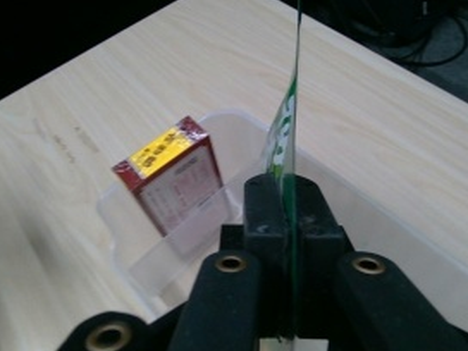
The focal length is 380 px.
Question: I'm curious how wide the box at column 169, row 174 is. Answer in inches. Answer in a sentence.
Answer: The width of the box at column 169, row 174 is 2.2 inches.

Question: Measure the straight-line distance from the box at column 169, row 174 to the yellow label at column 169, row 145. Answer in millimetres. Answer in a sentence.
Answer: The Euclidean distance from the box at column 169, row 174 to the yellow label at column 169, row 145 measures 18 millimetres.

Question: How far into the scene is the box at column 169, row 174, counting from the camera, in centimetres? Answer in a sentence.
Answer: The distance between the lens and the box at column 169, row 174 is 22.8 centimetres.

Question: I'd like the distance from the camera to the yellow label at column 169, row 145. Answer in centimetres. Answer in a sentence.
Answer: The yellow label at column 169, row 145 appears at a camera distance of 22.8 centimetres.

